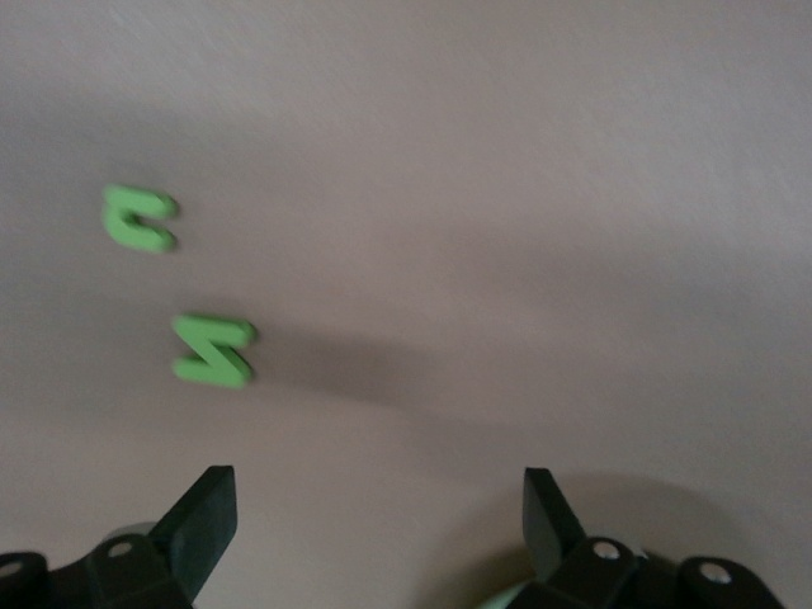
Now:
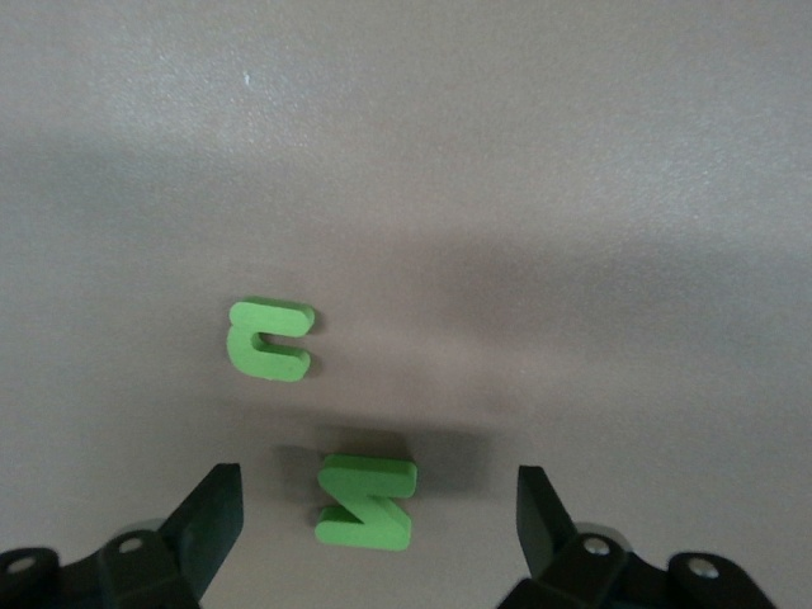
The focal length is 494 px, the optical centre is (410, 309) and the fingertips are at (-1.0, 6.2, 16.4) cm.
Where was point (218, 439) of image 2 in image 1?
[89, 292]
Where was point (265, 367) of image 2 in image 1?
[132, 238]
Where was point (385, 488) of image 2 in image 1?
[222, 337]
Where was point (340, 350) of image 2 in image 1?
[194, 234]
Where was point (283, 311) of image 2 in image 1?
[147, 197]
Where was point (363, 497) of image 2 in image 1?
[207, 344]
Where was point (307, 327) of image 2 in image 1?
[166, 213]
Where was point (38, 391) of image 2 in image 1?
out of view
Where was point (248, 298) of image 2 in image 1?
[118, 184]
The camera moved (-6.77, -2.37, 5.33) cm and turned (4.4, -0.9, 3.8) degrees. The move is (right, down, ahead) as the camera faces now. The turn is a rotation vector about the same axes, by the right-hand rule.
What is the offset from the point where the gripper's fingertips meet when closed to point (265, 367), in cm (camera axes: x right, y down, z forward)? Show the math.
Match in image 1: (132, 238)
Lens distortion: small
Corrected for the turn = (132, 238) rotated by (-4.4, 0.9, -3.8) degrees = (141, 295)
Shift in x = 141 - 265 = -124 px
Pixels from centre = 141 - 410 = -269 px
Depth = (focal length * move right - pixels from centre * move ahead) / shift = (494 * (-6.77) - (-269) * 5.33) / (-124) = (-3344.38 - (-1433.77)) / (-124) = -1910.61 / (-124) = 15.4 cm
Right of the camera = (x - centre x) * depth / focal length = (265 - 410) * 15.4 / 494 = -4.5 cm
Down from the camera = (y - centre y) * depth / focal length = (367 - 309) * 15.4 / 494 = 1.8 cm
Offset = (right, down, depth) - fingertips = (-4.5, 1.8, 15.4) - (-1.0, 6.2, 16.4) = (-3.5, -4.4, -1.0) cm
If I closed now, would that point be between the fingertips? no
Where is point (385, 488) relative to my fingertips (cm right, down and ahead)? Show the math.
Match in image 1: (222, 337)
Lens distortion: small
Corrected for the turn = (222, 337) rotated by (-4.4, 0.9, -3.8) degrees = (233, 387)
Shift in x = 233 - 385 = -152 px
Pixels from centre = 233 - 410 = -177 px
Depth = (focal length * move right - pixels from centre * move ahead) / shift = (494 * (-6.77) - (-177) * 5.33) / (-152) = (-3344.38 - (-943.41)) / (-152) = -2400.97 / (-152) = 15.8 cm
Right of the camera = (x - centre x) * depth / focal length = (385 - 410) * 15.8 / 494 = -0.8 cm
Down from the camera = (y - centre y) * depth / focal length = (488 - 309) * 15.8 / 494 = 5.7 cm
Offset = (right, down, depth) - fingertips = (-0.8, 5.7, 15.8) - (-1.0, 6.2, 16.4) = (0.2, -0.5, -0.6) cm
If I closed now, would that point be between the fingertips? yes
